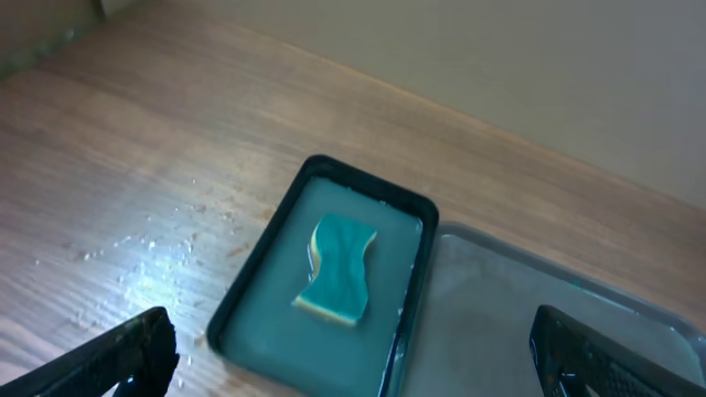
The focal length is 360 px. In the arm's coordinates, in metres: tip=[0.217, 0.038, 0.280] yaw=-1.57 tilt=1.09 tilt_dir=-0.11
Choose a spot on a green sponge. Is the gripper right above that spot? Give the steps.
Green sponge: pixel (334, 297)
Going straight down, the gripper lands: below the image
Offset right in the image ≈ 0.039 m
Offset up in the image ≈ 0.108 m
Image right, in the arm's axes = (cos(yaw), sin(yaw)) = (cos(-1.57), sin(-1.57)) = (0.001, -1.000)
Image up, in the arm's axes = (-sin(yaw), cos(yaw)) = (1.000, 0.001)
Move = offset right × image right + offset up × image up = 0.039 × (0.001, -1.000) + 0.108 × (1.000, 0.001) = (0.108, -0.039) m
Target = tip + move = (0.217, 0.038) + (0.108, -0.039) = (0.325, -0.001) m
Distance to move = √(0.108² + (-0.039)²) = 0.115 m
Lined up (within 0.02 m)? 0.115 ≥ 0.02, so no
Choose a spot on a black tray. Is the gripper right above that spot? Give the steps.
Black tray: pixel (322, 167)
Going straight down, the gripper lands: below the image
Offset right in the image ≈ 0.018 m
Offset up in the image ≈ 0.288 m
Image right, in the arm's axes = (cos(yaw), sin(yaw)) = (cos(-1.57), sin(-1.57)) = (0.001, -1.000)
Image up, in the arm's axes = (-sin(yaw), cos(yaw)) = (1.000, 0.001)
Move = offset right × image right + offset up × image up = 0.018 × (0.001, -1.000) + 0.288 × (1.000, 0.001) = (0.288, -0.018) m
Target = tip + move = (0.217, 0.038) + (0.288, -0.018) = (0.505, 0.020) m
Distance to move = √(0.288² + (-0.018)²) = 0.289 m
Lined up (within 0.02 m)? 0.289 ≥ 0.02, so no
